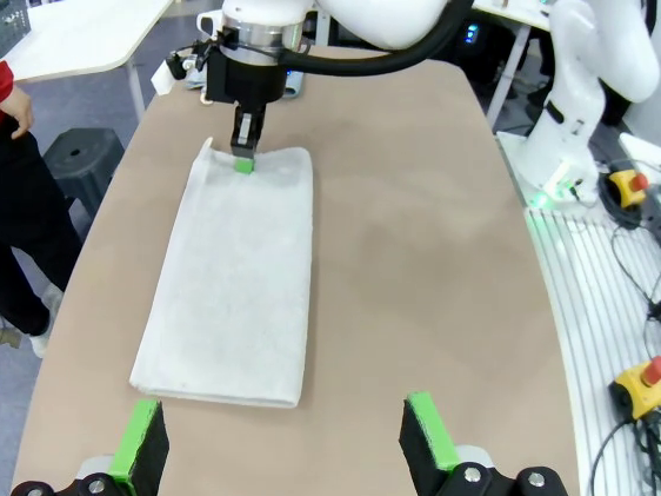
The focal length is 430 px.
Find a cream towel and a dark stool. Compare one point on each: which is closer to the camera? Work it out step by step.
Cream towel: at (232, 283), depth: about 47.6 cm
Dark stool: at (84, 152), depth: about 129.7 cm
Comparison: 47.6 < 129.7
Closer: cream towel
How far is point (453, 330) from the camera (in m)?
0.451
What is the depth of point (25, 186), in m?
0.788
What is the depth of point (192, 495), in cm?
35.5
